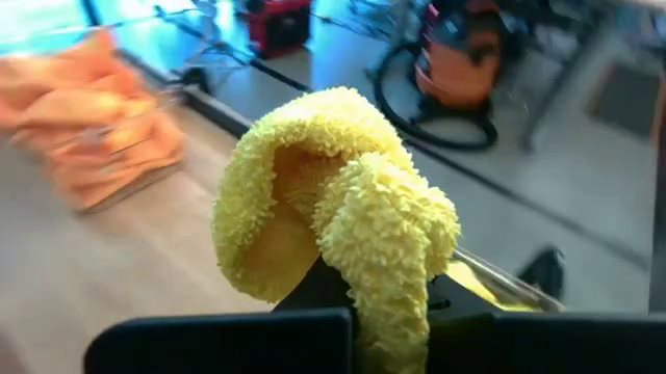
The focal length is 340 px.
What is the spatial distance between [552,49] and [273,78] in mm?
2076

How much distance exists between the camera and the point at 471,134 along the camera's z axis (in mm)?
2097

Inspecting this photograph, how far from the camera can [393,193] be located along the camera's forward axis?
0.243ft

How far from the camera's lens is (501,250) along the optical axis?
1510 millimetres

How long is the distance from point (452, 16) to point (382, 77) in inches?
23.97

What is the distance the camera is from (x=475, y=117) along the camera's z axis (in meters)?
2.24

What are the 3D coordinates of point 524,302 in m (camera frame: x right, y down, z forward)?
(0.196, 0.121, 0.353)

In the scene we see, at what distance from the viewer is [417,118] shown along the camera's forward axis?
7.072 feet

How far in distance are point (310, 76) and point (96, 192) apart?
2.22m

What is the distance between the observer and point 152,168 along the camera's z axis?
0.44m

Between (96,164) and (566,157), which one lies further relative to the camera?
(566,157)

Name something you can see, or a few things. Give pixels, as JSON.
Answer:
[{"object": "bunched yellow towel", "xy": [333, 208]}]

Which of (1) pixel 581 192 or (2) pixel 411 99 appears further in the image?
(2) pixel 411 99

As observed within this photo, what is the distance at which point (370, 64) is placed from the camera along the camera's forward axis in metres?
2.67

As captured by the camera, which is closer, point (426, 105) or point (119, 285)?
point (119, 285)

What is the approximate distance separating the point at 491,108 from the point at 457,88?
30.4 centimetres

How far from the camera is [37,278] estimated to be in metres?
0.33

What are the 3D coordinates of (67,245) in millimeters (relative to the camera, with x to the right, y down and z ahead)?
(-292, 62, 359)
